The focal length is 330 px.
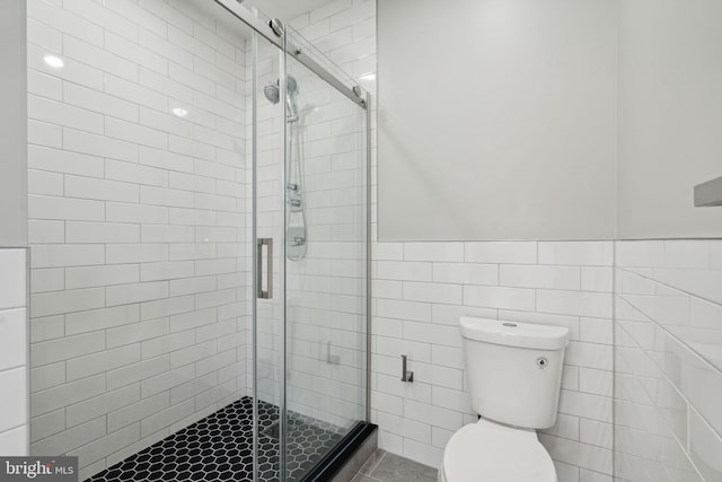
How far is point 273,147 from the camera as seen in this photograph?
1.27 meters

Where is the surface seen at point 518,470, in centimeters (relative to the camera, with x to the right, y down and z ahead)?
(50, 73, 104)

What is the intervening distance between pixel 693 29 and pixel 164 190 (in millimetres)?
2233

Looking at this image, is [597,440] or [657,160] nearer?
[657,160]

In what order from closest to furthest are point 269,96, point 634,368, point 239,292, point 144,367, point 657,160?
1. point 657,160
2. point 634,368
3. point 269,96
4. point 144,367
5. point 239,292

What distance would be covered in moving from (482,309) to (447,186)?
2.05ft

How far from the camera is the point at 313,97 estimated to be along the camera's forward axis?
57.7 inches

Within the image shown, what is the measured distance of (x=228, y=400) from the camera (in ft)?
7.52

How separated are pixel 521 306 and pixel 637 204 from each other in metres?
0.63

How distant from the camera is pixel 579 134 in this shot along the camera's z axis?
4.51ft

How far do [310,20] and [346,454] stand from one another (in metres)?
2.47

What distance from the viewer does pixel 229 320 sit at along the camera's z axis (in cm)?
231

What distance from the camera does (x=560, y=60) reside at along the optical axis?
1400 mm

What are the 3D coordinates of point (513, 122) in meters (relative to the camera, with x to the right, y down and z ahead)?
(0.70, -0.54, 1.49)

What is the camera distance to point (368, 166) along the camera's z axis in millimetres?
1849

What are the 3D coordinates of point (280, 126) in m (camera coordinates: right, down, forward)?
(-0.32, -0.45, 1.27)

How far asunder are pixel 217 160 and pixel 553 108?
2006mm

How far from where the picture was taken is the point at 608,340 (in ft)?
4.40

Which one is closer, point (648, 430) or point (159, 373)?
point (648, 430)

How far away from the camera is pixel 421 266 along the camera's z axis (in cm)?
171

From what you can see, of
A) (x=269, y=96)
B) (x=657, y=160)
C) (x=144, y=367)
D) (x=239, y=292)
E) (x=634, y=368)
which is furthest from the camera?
(x=239, y=292)

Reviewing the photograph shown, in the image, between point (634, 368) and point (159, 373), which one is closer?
point (634, 368)

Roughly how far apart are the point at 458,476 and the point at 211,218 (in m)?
1.98
